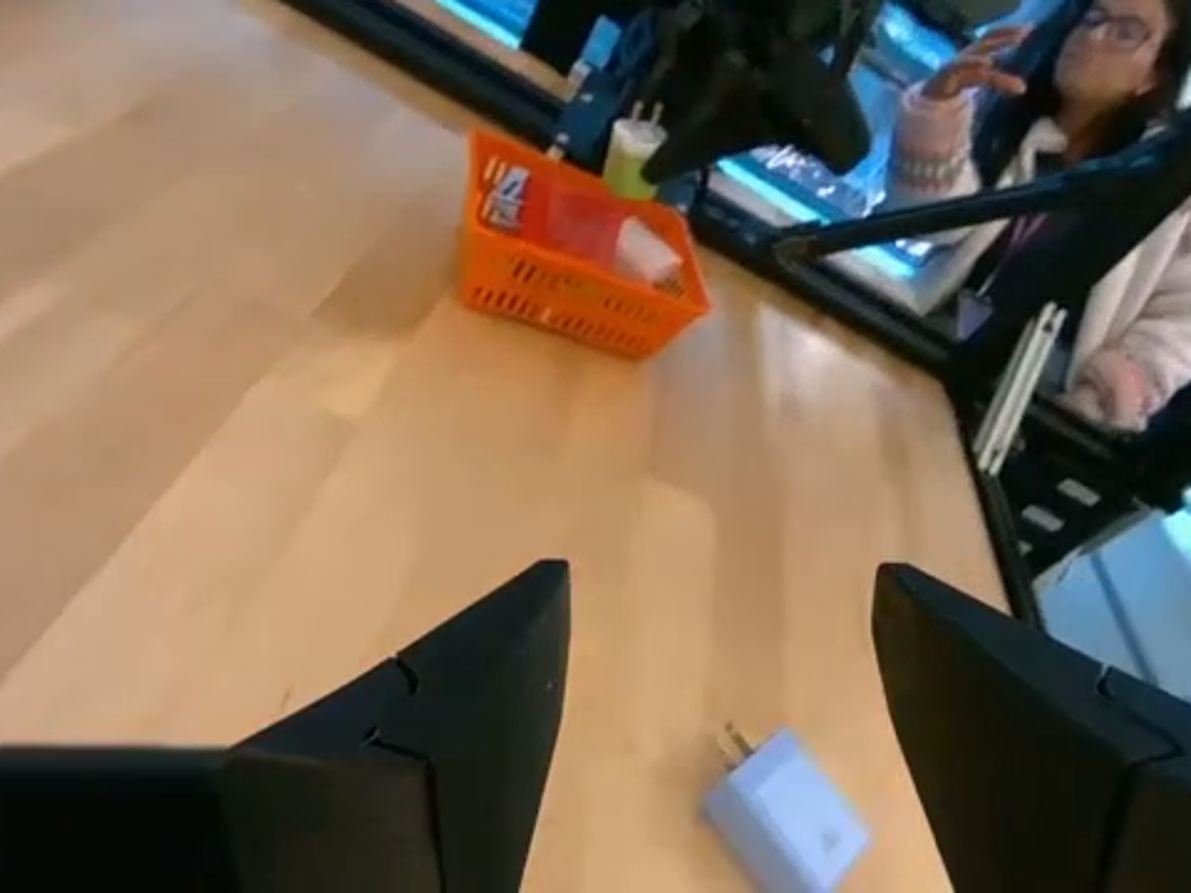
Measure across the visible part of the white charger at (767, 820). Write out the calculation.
True size ≈ 5.2 cm
Opposite edges: (730, 850), (828, 774)
Size in the image = sqrt((828 - 730)^2 + (850 - 774)^2) = 124 px
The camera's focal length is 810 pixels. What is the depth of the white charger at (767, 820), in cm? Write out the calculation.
Depth = focal length * true size / size in the image = 810 * 5.2 / 124 = 34.0 cm
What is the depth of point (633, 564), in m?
0.406
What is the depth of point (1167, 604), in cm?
286.0
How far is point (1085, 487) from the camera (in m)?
0.804
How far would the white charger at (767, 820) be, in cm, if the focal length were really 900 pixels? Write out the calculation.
Depth = focal length * true size / size in the image = 900 * 5.2 / 124 = 37.7 cm
